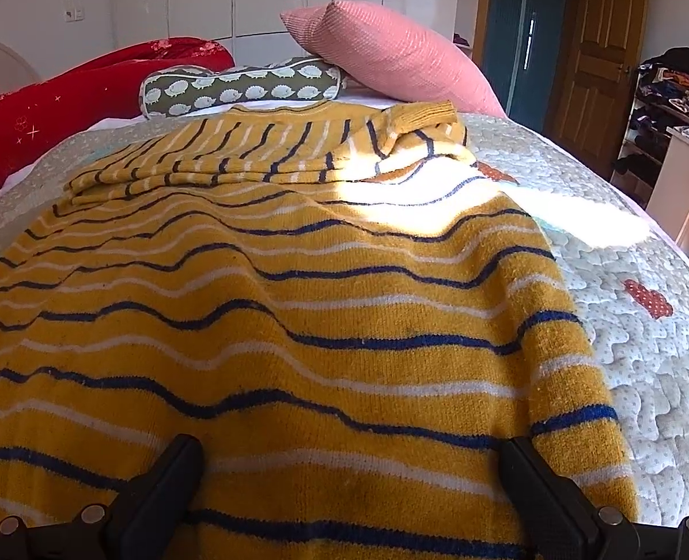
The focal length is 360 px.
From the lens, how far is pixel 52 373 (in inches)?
4.06

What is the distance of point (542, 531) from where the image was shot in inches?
2.43

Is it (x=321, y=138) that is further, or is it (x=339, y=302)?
(x=321, y=138)

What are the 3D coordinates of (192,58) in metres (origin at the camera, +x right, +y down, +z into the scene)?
(-0.539, -0.825, 1.014)

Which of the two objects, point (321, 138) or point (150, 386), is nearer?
point (150, 386)

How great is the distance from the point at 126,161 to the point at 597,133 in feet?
9.043

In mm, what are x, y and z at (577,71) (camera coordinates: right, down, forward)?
(1804, -1768, 2014)

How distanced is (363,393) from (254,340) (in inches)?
1.64

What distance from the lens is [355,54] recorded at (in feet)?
1.699

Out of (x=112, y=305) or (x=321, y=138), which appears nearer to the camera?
(x=112, y=305)

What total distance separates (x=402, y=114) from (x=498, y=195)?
10.9cm

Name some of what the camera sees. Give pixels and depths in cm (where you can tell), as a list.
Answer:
- pink pillow [394, 54]: 51.0 cm
- wooden door [601, 54]

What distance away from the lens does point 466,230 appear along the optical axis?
7.24 inches

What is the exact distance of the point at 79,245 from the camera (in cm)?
20.0

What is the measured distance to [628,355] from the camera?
136 mm

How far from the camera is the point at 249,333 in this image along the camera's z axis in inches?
4.79

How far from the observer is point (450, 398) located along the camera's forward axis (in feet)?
0.363

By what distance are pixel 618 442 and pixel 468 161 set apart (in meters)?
0.219
